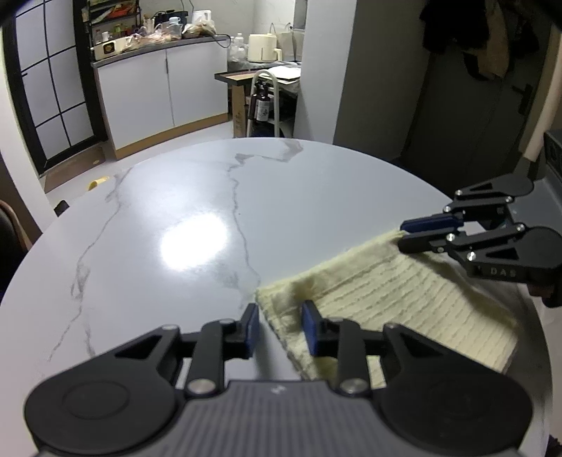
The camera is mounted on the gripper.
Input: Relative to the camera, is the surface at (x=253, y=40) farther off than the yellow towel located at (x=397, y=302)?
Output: Yes
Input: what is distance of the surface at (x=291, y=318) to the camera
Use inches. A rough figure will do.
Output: 6 in
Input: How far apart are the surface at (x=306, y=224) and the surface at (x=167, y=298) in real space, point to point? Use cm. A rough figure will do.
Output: 14 cm
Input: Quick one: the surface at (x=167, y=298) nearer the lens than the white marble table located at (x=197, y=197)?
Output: Yes
